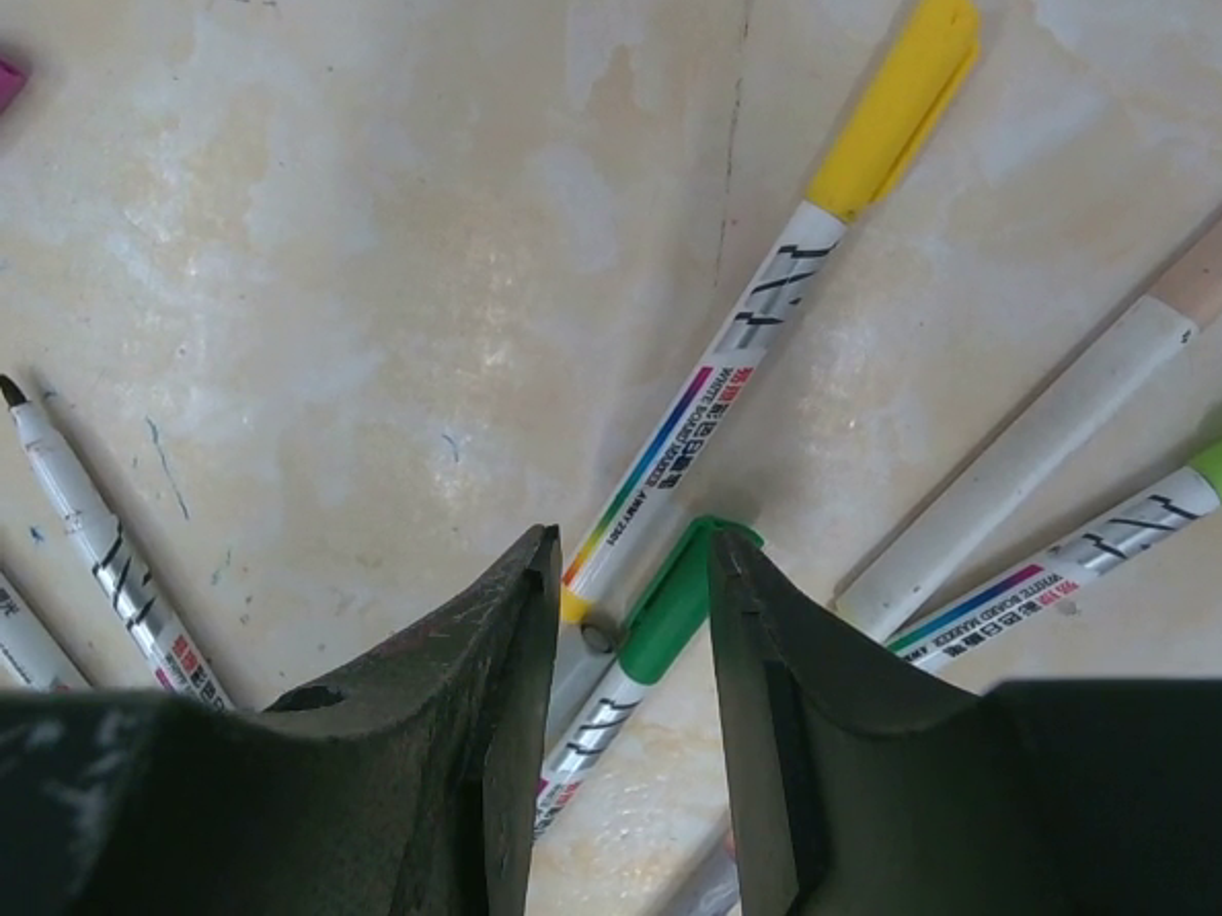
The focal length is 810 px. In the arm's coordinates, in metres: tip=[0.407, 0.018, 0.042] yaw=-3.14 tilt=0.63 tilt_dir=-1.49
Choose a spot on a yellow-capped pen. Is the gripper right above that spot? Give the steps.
Yellow-capped pen: pixel (894, 95)
Spot straight below the gripper: (642, 507)
Gap right in the image ≈ 0.044 m
Gap up in the image ≈ 0.079 m
Image right, in the arm's axes = (cos(yaw), sin(yaw)) = (cos(-3.14), sin(-3.14)) = (-1.000, -0.002)
Image up, in the arm's axes = (-sin(yaw), cos(yaw)) = (0.002, -1.000)
Move = gap right * image right + gap up * image up = 0.044 * (-1.000, -0.002) + 0.079 * (0.002, -1.000) = (-0.044, -0.079) m
Goal = tip + move = (0.407, 0.018) + (-0.044, -0.079) = (0.363, -0.061) m
Distance to move = sqrt((-0.044)^2 + (-0.079)^2) = 0.090 m
Lined up (within 0.02 m)? 0.090 >= 0.02, so no
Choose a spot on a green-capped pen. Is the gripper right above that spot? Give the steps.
Green-capped pen: pixel (668, 619)
Spot straight below the gripper: (642, 507)
Gap right in the image ≈ 0.006 m
Gap up in the image ≈ -0.026 m
Image right, in the arm's axes = (cos(yaw), sin(yaw)) = (cos(-3.14), sin(-3.14)) = (-1.000, -0.002)
Image up, in the arm's axes = (-sin(yaw), cos(yaw)) = (0.002, -1.000)
Move = gap right * image right + gap up * image up = 0.006 * (-1.000, -0.002) + (-0.026) * (0.002, -1.000) = (-0.006, 0.026) m
Goal = tip + move = (0.407, 0.018) + (-0.006, 0.026) = (0.401, 0.044) m
Distance to move = sqrt((-0.006)^2 + 0.026^2) = 0.027 m
Lined up (within 0.02 m)? 0.027 >= 0.02, so no
